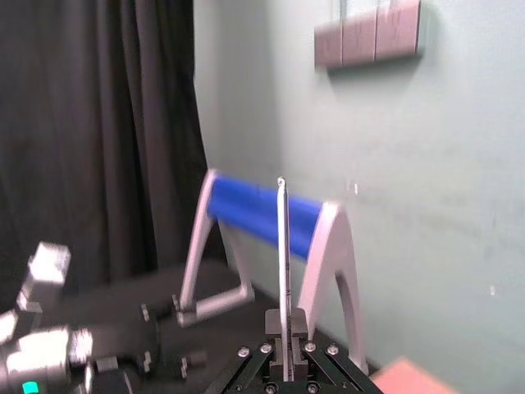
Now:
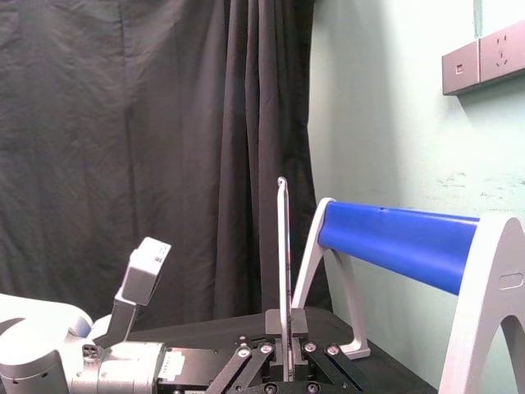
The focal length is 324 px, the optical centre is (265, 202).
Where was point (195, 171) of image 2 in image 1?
[72, 129]
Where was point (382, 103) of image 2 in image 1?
[265, 66]
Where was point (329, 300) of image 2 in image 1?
[222, 248]
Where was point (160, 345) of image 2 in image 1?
[65, 329]
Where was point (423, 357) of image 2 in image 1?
[299, 288]
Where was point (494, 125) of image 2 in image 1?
[351, 103]
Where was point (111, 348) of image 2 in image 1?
[18, 342]
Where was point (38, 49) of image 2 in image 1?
out of view
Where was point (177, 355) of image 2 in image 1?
[85, 335]
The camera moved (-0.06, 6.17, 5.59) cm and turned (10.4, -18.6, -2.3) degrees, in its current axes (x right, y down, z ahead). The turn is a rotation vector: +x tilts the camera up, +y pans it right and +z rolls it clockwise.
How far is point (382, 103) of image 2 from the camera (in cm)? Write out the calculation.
In image 1: (265, 66)
Lens distortion: small
Without the rotation = (265, 66) rotated by (-10.4, 18.6, 2.3) degrees = (375, 128)
Parallax in y = 128 − 103 = 25 px
Pixels from centre = 128 − 202 = -74 px
Depth = (focal length × move down − pixels from centre × move ahead) / parallax = (324 × 6.17 − (-74) × 5.59) / 25 = (1999.08 − (-413.66)) / 25 = 2412.74 / 25 = 96.5 cm
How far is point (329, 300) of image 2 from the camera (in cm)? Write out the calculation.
In image 1: (222, 248)
Lens distortion: small
Without the rotation = (222, 248) rotated by (-10.4, 18.6, 2.3) degrees = (326, 312)
Parallax in y = 312 − 300 = 12 px
Pixels from centre = 312 − 202 = 110 px
Depth = (focal length × move down − pixels from centre × move ahead) / parallax = (324 × 6.17 − 110 × 5.59) / 12 = (1999.08 − 614.9) / 12 = 1384.18 / 12 = 115.3 cm
